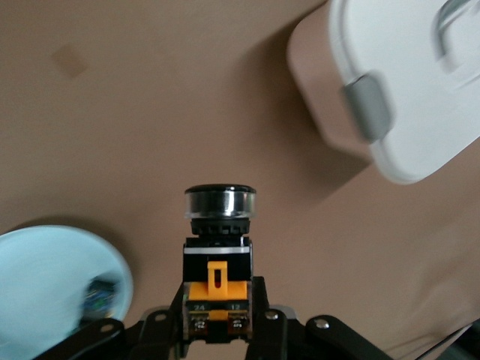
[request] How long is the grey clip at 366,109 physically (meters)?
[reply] 0.064 meters
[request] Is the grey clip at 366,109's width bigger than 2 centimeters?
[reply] yes
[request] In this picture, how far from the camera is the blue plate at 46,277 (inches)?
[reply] 14.0 inches
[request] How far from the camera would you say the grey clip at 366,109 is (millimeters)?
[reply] 276 millimeters
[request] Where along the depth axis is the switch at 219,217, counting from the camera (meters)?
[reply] 0.121 meters
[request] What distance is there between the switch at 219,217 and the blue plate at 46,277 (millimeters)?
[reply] 347 millimeters
